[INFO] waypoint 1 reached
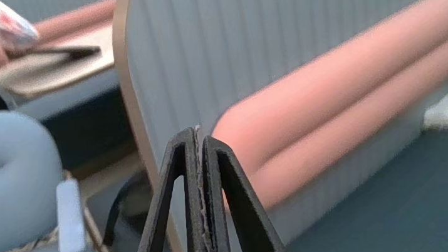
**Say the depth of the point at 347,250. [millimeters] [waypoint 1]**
806 millimetres

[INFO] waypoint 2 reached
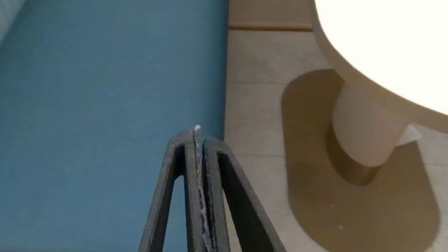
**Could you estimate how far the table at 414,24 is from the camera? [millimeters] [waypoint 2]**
442 millimetres

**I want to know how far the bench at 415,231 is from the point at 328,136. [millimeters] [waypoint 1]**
258 millimetres

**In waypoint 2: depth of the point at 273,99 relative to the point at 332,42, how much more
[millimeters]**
1053 millimetres

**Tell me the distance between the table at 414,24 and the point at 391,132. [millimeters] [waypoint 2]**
694 millimetres

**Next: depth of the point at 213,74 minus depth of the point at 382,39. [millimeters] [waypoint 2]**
362 millimetres

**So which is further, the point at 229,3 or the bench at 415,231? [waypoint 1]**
the bench at 415,231

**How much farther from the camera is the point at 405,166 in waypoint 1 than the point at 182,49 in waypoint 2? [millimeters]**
209 millimetres

